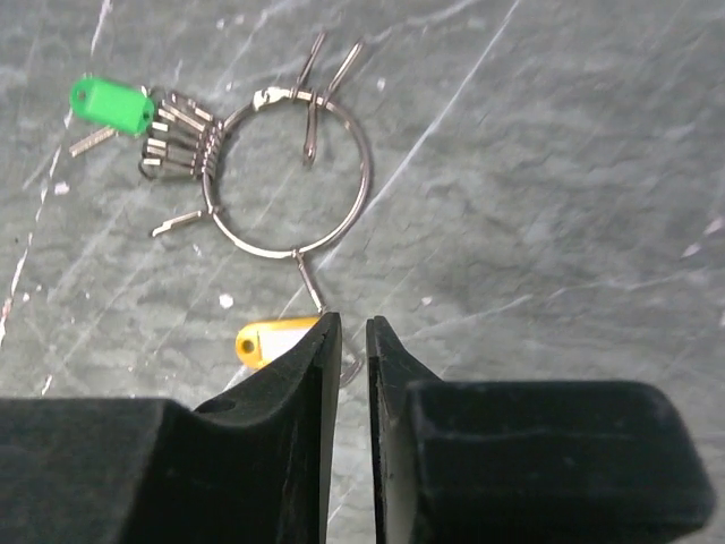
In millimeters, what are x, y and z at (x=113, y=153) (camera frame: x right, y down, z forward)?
(-136, -61, 233)

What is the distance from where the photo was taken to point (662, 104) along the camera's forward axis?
201 mm

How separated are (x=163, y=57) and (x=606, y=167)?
23.0 centimetres

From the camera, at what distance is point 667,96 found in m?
0.201

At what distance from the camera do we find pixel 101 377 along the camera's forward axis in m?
0.223

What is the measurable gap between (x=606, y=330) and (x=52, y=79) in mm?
312

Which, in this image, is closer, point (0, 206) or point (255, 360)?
point (255, 360)

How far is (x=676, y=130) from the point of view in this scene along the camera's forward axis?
0.654 ft

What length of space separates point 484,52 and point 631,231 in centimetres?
10.8

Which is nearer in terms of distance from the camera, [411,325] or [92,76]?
[411,325]

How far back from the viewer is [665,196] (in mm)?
198

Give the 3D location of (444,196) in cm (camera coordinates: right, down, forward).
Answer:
(3.5, -3.4, 21.0)

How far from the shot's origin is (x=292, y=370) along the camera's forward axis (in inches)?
3.87

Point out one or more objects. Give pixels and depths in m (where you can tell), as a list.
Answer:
- yellow key [273,341]: 0.208 m
- keyring [364,183]
- green key [111,102]: 0.230 m

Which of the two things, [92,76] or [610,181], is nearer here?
[610,181]

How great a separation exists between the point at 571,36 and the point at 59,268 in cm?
28.2

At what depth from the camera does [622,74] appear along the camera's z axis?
0.671ft

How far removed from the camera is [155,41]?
0.236 meters
